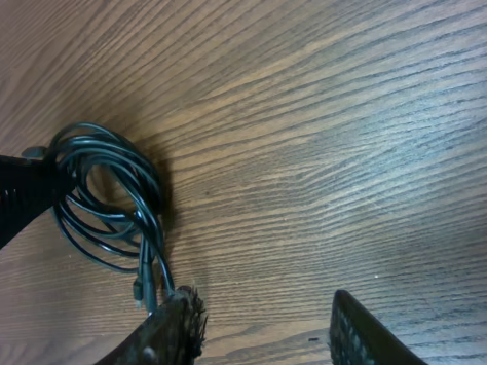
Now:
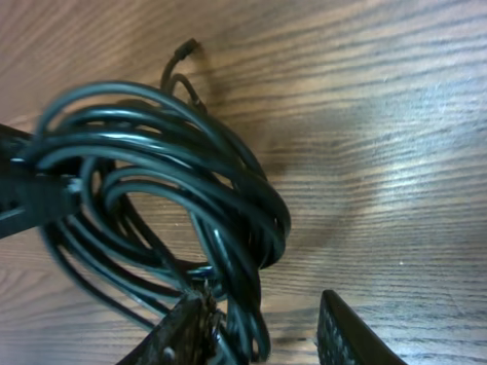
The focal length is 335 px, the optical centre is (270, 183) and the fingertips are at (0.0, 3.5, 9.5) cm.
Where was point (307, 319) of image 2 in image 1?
[301, 344]
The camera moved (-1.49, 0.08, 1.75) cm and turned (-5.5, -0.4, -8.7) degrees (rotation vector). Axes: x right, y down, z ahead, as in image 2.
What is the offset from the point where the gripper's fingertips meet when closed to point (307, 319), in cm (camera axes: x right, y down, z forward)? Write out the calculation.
Match in image 1: (301, 344)
Lens distortion: small
Corrected for the turn = (301, 344) rotated by (5.5, 0.4, 8.7) degrees = (281, 309)
Shift in x = 281 - 307 = -26 px
Pixels from centre = 281 - 270 = 11 px
Depth = (focal length · move right - pixels from centre · move ahead) / shift = (335 · (-1.49) - 11 · 1.75) / (-26) = (-499.15 - 19.25) / (-26) = -518.4 / (-26) = 19.9 cm
Right of the camera = (x - centre x) · depth / focal length = (307 - 270) · 19.9 / 335 = 2.2 cm
Down from the camera = (y - centre y) · depth / focal length = (319 - 183) · 19.9 / 335 = 8.1 cm
Offset = (right, down, depth) - fingertips = (2.2, 8.1, 19.9) - (0.0, 3.5, 9.5) = (2.2, 4.6, 10.4) cm
Between the fingers? no
